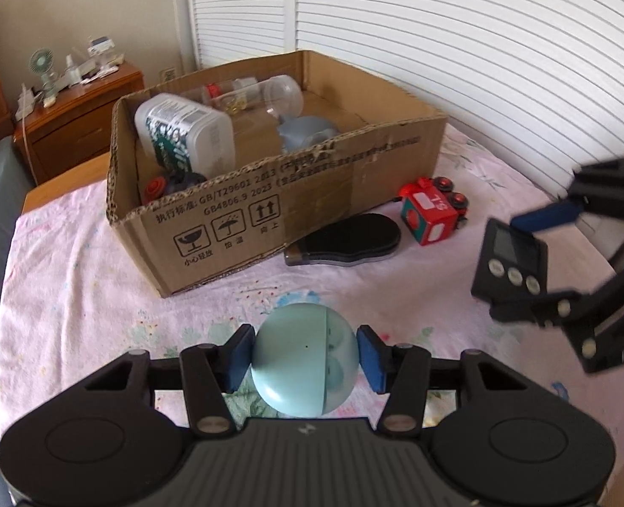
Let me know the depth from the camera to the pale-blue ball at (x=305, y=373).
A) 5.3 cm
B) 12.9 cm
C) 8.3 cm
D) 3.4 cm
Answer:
B
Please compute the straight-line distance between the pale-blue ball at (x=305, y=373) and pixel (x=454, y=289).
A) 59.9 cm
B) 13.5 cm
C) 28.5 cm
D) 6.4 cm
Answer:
B
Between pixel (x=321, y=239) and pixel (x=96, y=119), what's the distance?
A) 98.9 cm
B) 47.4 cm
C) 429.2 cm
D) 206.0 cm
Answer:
A
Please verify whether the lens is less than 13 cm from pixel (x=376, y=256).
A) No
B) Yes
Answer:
A
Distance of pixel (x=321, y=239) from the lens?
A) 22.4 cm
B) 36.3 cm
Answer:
A
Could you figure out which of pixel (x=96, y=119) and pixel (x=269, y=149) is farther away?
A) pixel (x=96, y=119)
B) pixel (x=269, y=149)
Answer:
A
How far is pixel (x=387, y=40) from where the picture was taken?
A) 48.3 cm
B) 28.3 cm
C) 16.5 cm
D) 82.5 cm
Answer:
A
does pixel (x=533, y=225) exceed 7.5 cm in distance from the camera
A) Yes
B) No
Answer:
A
